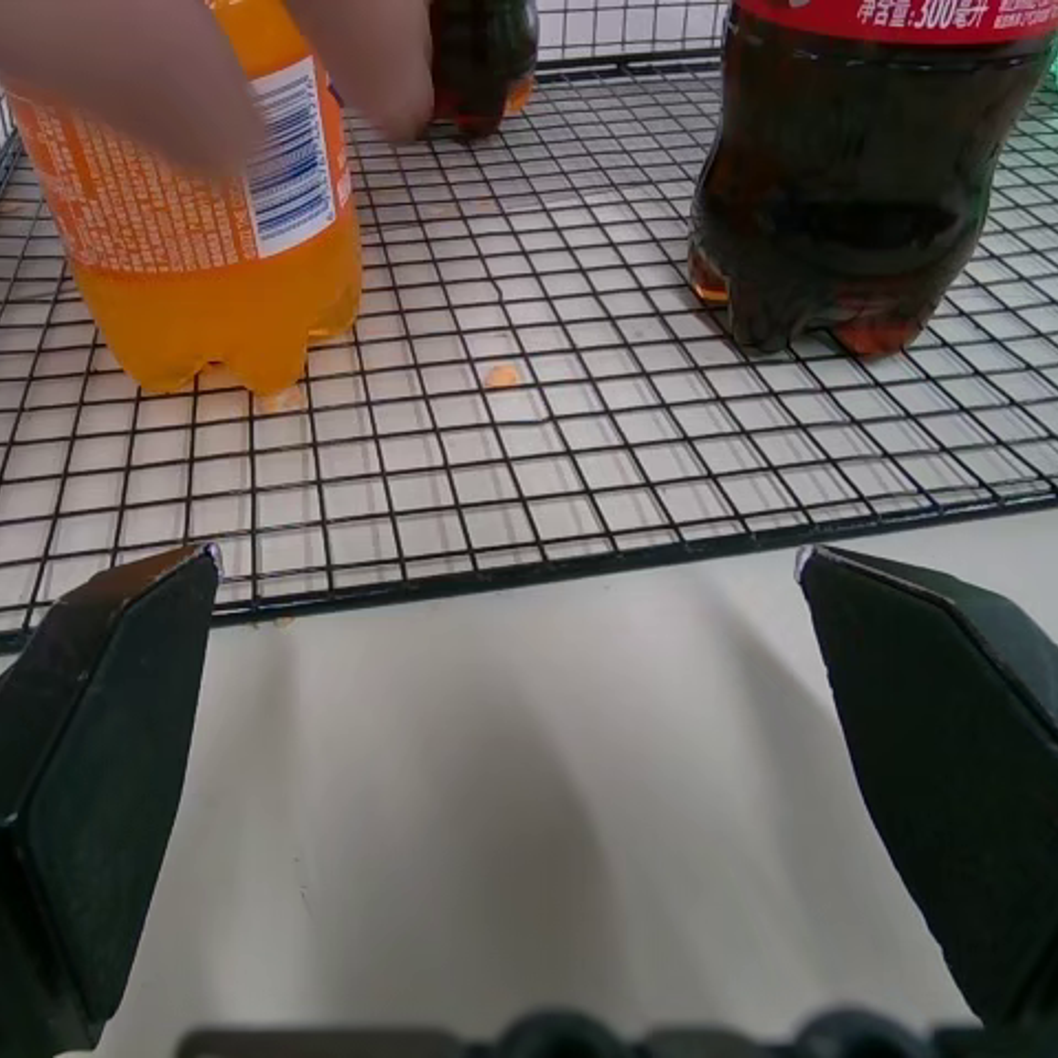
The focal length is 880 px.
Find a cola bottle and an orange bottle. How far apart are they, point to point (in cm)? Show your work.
Cola bottle: pixel (884, 168), depth ≈ 17.0 cm
Orange bottle: pixel (199, 221), depth ≈ 16.6 cm
Difference across the image ≈ 13.4 cm
Depth difference = 17.0 − 16.6 = 0.4 cm
Total distance = √(difference across the image² + depth difference²) = √(13.4² + 0.4²) = 13.4 cm
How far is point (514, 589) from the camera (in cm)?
15.7
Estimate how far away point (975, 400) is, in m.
0.20
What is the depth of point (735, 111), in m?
0.18
